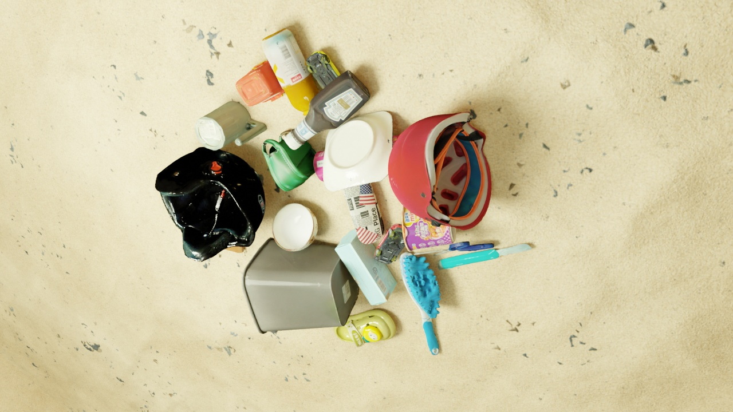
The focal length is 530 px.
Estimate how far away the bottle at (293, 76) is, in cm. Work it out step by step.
Opposite edges: (270, 34), (308, 112)
True span parallel to the image plane ≈ 17.6 cm
Span in the image = √((308 − 270)² + (112 − 34)²) = 87 px
Depth = focal length × true span / span in the image = 530 × 17.6 / 87 = 107.2 cm
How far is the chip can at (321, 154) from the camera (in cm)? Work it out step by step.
Opposite edges: (317, 177), (396, 136)
True span parallel to the image plane ≈ 18.7 cm
Span in the image = √((396 − 317)² + (177 − 136)²) = 89 px
Depth = focal length × true span / span in the image = 530 × 18.7 / 89 = 111.4 cm
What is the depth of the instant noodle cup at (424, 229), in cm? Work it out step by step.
Opposite edges: (402, 221), (453, 242)
True span parallel to the image plane ≈ 11.5 cm
Span in the image = √((453 − 402)² + (242 − 221)²) = 55 px
Depth = focal length × true span / span in the image = 530 × 11.5 / 55 = 110.8 cm
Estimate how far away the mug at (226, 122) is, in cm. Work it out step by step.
Opposite edges: (200, 143), (250, 114)
True span parallel to the image plane ≈ 12.8 cm
Span in the image = √((250 − 200)² + (143 − 114)²) = 58 px
Depth = focal length × true span / span in the image = 530 × 12.8 / 58 = 117.0 cm
